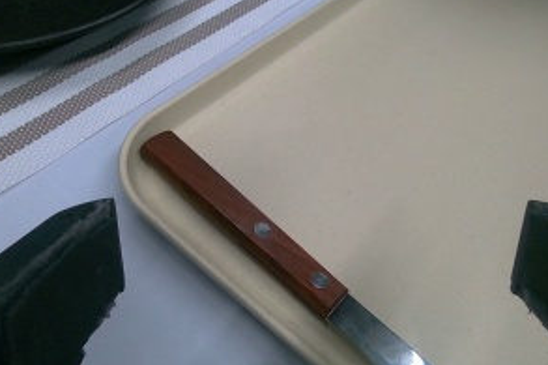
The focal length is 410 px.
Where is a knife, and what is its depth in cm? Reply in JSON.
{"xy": [259, 236], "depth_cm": 14.8}
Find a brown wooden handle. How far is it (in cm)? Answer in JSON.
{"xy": [165, 152], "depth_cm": 16.4}
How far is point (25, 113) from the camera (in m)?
0.182
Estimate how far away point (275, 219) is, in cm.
16.5
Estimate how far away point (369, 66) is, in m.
0.228
